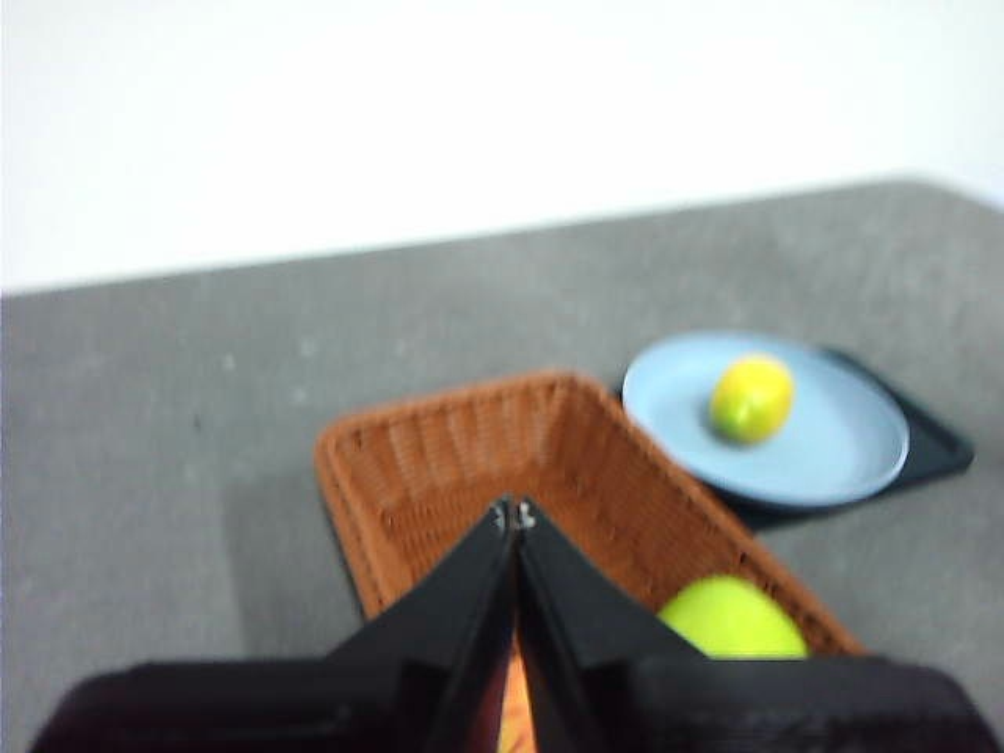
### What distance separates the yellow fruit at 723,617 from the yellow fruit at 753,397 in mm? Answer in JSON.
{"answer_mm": 229}

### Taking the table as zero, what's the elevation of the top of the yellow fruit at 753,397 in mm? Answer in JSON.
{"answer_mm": 56}

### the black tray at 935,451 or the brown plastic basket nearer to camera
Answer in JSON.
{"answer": "brown plastic basket"}

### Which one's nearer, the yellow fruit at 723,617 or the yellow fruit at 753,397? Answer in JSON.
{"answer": "yellow fruit at 723,617"}

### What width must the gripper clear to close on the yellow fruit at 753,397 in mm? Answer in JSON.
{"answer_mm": 52}

